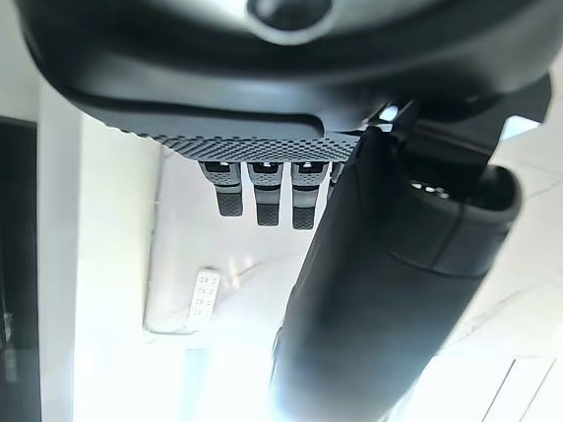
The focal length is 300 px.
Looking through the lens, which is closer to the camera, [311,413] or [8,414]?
[311,413]

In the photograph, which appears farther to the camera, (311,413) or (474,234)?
(311,413)

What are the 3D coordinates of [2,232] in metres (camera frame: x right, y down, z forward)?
(-0.293, 0.023, 0.318)

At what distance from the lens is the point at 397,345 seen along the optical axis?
6.2 cm

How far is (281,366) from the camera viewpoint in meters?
0.080

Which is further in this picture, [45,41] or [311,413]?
[311,413]

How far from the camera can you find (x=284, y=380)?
0.079m

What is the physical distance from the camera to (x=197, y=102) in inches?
2.34

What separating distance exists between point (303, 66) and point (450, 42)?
0.89 inches

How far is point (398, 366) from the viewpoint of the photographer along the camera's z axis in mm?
66

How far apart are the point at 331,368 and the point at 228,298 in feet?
3.028

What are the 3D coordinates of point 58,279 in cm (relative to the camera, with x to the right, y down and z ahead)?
(-23.4, 7.2, 31.7)

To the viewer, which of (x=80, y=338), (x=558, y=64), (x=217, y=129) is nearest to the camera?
(x=217, y=129)

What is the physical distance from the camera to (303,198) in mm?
176

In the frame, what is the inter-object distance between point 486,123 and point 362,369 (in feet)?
0.187

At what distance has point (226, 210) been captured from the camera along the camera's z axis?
0.192 metres

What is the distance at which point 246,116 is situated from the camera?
0.063m

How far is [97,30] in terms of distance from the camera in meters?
0.049

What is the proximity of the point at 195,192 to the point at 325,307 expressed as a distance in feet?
2.619

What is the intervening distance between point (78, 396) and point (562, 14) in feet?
1.686

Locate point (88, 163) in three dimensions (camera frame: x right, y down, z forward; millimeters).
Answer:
(-194, -47, 306)

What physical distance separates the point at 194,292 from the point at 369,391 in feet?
2.907

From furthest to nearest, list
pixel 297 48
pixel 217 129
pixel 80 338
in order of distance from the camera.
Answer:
1. pixel 80 338
2. pixel 217 129
3. pixel 297 48
